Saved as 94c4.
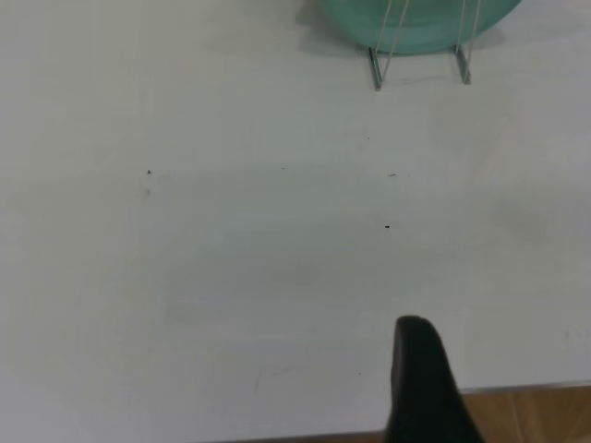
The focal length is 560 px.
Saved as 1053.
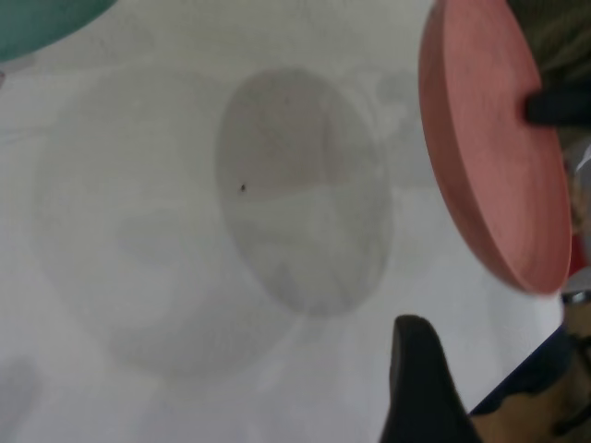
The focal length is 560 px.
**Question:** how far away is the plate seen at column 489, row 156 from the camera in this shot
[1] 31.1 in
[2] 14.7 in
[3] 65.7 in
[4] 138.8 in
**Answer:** 2

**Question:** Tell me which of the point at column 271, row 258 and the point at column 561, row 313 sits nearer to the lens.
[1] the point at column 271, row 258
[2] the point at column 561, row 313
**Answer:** 1

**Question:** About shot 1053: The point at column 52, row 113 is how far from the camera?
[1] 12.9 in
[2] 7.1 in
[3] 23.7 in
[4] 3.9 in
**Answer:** 1

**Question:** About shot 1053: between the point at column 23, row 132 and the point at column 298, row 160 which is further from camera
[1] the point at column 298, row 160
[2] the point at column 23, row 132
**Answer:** 1

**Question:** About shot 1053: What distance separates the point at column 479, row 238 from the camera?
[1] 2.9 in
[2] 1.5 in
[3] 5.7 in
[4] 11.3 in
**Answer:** 4

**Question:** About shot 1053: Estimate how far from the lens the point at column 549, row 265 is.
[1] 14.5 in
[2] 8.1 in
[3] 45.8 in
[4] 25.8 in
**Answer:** 1

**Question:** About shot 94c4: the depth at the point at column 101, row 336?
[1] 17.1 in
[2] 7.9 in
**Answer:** 1

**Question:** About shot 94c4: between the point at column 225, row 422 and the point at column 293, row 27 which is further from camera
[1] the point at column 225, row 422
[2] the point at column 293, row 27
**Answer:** 2

